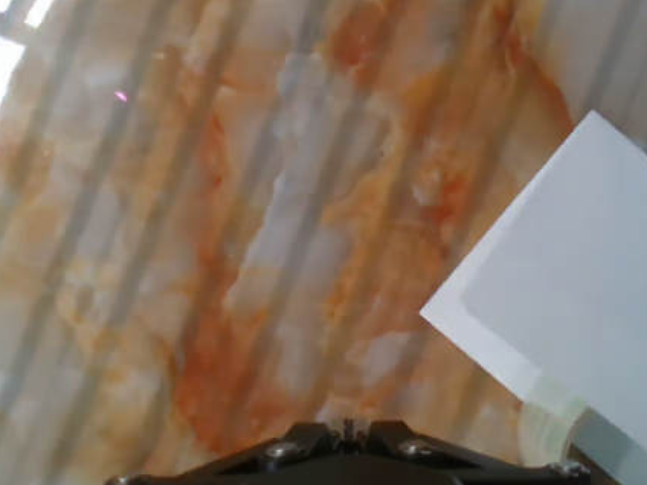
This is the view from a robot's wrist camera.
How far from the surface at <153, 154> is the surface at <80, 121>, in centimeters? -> 4.4 centimeters.
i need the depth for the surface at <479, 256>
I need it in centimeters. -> 37.8 centimeters.
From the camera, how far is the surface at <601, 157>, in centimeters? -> 37.1 centimeters.
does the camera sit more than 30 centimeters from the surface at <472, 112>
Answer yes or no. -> Yes.
